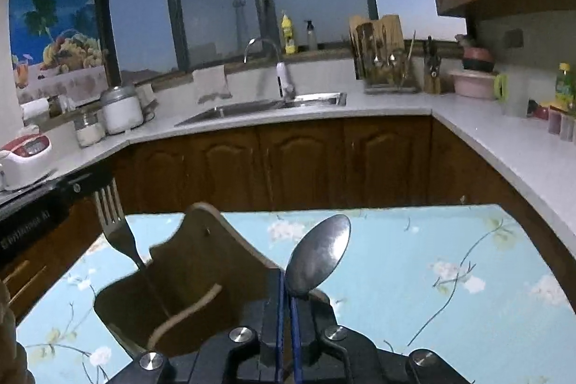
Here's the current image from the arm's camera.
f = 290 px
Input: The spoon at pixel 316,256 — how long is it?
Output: around 39 mm
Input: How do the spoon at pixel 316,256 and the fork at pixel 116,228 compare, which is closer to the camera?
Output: That would be the spoon.
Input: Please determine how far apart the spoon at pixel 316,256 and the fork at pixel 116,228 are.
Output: About 147 mm, straight-line.
